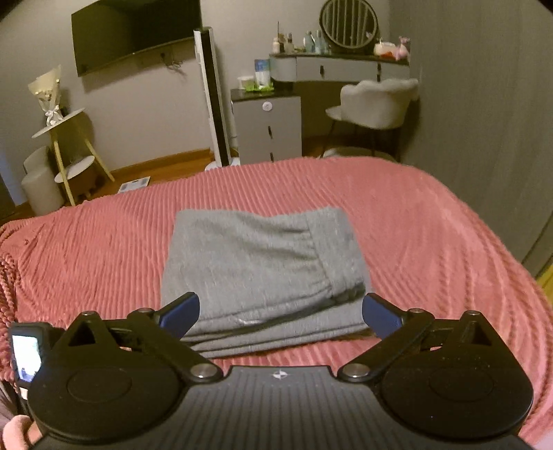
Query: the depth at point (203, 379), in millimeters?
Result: 54
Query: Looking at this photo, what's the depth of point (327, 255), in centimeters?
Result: 38.4
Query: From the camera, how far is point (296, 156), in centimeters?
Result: 158.3
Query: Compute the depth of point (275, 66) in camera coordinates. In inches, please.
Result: 51.2
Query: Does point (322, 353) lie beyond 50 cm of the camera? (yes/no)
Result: no
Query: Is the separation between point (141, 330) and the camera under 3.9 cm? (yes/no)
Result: no
